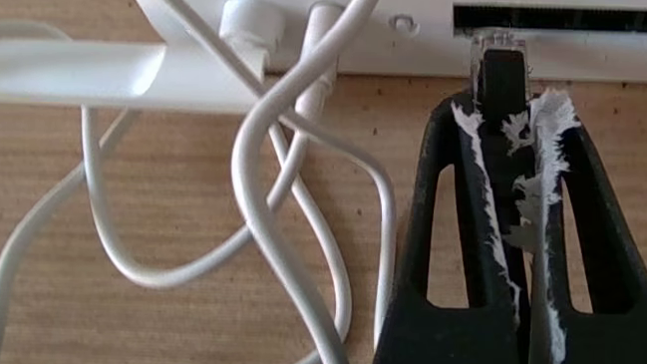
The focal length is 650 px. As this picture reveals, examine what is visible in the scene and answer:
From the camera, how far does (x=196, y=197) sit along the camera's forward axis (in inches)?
5.94

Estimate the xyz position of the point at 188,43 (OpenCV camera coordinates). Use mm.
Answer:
(-31, -33, 159)

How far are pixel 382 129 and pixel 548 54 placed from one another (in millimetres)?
43

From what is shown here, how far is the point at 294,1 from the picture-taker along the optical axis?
14.3cm

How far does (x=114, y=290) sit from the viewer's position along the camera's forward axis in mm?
145

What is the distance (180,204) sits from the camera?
0.15 m

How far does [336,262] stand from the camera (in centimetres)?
13.7

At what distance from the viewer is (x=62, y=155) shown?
16.5 cm

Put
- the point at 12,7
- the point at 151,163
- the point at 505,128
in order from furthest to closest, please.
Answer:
the point at 12,7 > the point at 151,163 > the point at 505,128

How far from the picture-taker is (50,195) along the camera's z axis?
156 millimetres

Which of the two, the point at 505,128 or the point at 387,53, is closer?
the point at 505,128

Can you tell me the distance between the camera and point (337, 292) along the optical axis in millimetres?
135

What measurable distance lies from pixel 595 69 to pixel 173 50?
0.315ft

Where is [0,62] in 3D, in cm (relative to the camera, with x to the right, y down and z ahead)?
(-6.9, -2.6, 15.4)

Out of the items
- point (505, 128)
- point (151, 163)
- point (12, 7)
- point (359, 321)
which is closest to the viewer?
point (505, 128)

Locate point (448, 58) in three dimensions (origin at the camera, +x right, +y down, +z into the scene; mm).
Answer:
(30, -30, 152)

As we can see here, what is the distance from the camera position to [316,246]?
14.2 centimetres

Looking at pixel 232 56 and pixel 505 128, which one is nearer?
pixel 505 128

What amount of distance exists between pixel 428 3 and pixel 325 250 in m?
0.06

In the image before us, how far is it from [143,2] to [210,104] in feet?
0.11

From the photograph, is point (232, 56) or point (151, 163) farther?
point (151, 163)

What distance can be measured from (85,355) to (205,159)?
1.84 inches
